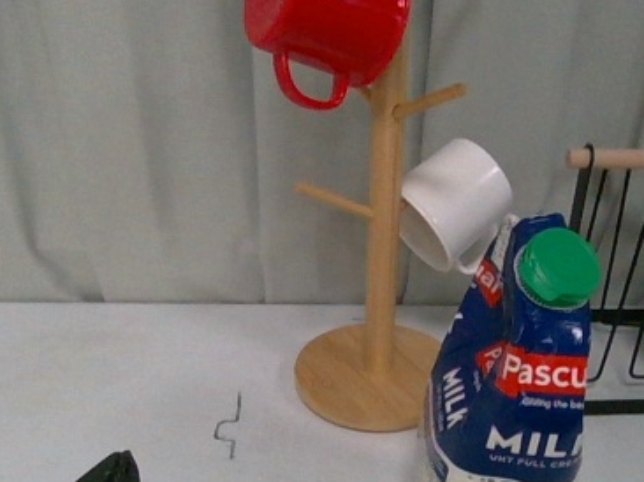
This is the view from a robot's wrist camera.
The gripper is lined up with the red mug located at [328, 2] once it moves 0.020 meters left and 0.028 meters up.
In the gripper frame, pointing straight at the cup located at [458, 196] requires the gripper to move down.
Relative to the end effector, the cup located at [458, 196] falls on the right.
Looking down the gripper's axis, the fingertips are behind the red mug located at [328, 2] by 0.307 meters.
